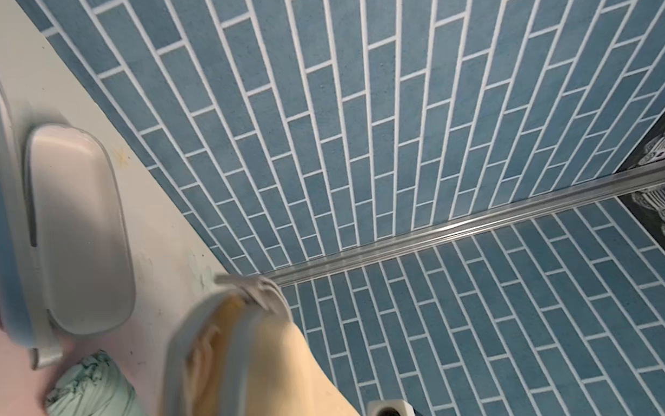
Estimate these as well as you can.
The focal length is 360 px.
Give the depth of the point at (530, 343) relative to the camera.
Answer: 76.2 cm.
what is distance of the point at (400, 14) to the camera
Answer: 47.3 cm.
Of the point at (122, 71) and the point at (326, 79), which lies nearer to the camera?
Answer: The point at (122, 71).
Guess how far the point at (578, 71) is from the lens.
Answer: 63.4 cm.
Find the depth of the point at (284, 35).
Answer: 44.4 cm.
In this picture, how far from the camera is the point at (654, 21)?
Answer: 60.0 cm.
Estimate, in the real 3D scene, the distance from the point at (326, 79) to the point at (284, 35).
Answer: 8.7 cm.
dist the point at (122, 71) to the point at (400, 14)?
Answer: 34.2 cm.
